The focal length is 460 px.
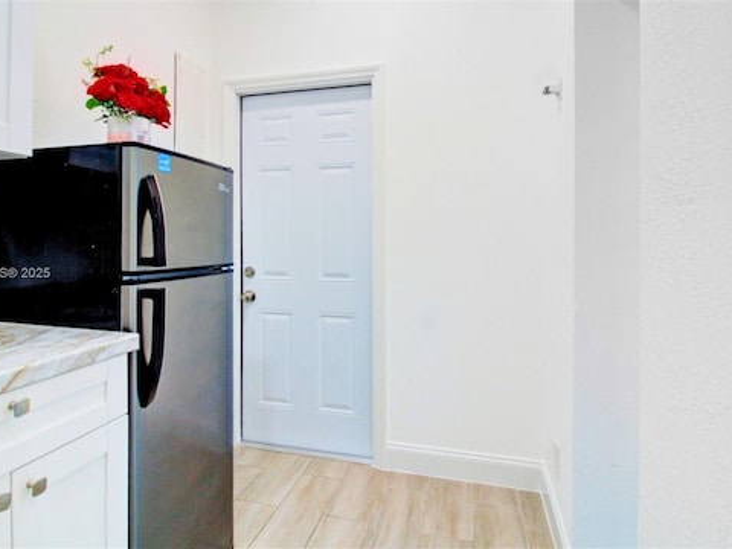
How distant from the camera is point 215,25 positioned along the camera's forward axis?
2734mm

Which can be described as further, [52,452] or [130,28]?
[130,28]

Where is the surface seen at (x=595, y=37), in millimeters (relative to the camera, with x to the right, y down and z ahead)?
(743, -772, 1537)

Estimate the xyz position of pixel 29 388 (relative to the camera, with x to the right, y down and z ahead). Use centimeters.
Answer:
(-71, 24, 94)

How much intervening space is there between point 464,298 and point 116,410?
68.3 inches

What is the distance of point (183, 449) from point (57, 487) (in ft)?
1.55

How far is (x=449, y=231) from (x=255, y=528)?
1678mm

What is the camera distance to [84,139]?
6.12ft

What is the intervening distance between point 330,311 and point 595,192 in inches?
60.6

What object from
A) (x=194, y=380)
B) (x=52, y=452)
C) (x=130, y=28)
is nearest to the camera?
(x=52, y=452)

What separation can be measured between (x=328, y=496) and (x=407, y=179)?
5.46 ft

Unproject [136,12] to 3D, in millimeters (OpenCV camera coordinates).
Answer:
(-1096, -1246, 2138)

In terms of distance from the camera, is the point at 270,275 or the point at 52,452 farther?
the point at 270,275

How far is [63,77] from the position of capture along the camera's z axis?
5.78 feet

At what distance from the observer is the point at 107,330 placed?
126 cm

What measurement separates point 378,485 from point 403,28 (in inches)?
94.6

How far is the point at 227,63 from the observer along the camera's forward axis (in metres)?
2.72

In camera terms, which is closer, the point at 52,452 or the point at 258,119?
the point at 52,452

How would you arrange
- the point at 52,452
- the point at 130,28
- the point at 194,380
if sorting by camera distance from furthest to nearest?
1. the point at 130,28
2. the point at 194,380
3. the point at 52,452

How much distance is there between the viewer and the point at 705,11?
0.65 meters

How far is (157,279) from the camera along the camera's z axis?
1.34m

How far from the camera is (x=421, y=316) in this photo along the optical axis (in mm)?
2495

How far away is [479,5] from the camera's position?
2378mm
